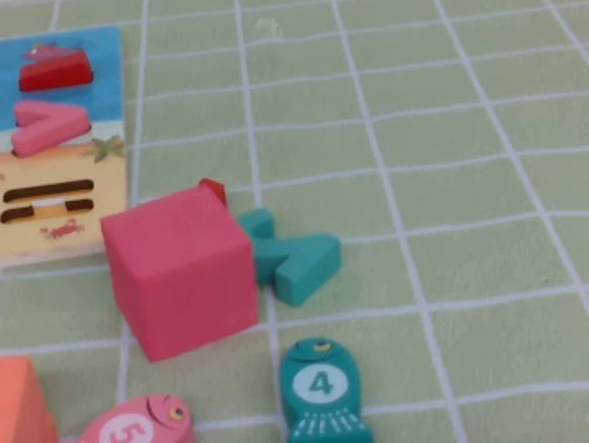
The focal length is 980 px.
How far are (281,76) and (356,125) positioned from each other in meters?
0.05

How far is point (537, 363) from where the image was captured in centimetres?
30.0

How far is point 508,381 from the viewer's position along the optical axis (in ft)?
0.97

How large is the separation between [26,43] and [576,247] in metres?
0.29

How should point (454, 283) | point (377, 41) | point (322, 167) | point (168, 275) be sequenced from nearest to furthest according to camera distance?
point (168, 275)
point (454, 283)
point (322, 167)
point (377, 41)

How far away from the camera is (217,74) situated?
1.473ft

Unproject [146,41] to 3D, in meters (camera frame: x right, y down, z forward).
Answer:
(-0.072, -0.087, 0.478)

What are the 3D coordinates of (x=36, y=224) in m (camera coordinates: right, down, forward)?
(-0.099, 0.001, 0.373)

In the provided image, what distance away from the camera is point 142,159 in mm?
397

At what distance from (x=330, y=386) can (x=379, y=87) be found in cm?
18.7

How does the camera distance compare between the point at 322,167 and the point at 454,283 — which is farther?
the point at 322,167

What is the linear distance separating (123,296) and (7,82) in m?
0.19

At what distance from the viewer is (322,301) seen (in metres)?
0.33

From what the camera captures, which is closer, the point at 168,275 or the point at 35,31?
the point at 168,275

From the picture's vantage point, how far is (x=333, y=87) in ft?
1.43

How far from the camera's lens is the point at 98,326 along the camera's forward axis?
327mm

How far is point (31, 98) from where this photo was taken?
17.78 inches

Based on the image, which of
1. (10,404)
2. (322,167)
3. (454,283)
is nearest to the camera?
(10,404)

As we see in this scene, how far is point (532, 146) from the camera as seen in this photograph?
392 millimetres

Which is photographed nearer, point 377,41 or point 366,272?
point 366,272

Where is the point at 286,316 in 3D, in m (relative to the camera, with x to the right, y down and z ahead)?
(-0.003, 0.031, 0.321)

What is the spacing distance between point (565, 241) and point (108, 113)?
0.20 m

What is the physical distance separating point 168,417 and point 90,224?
12.0cm
